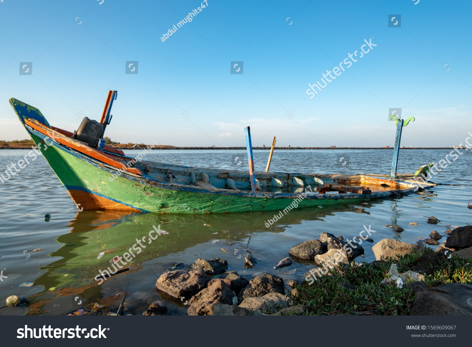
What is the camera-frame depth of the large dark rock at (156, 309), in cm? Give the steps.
Opposite edges: (143, 311), (166, 311)
Real span across the line of sight ≈ 30.8 cm
Apparent span = 166 - 143 = 23 px
Focal length ≈ 260 px
Distance = focal length × real span / apparent span = 260 × 30.8 / 23 = 348.2 cm
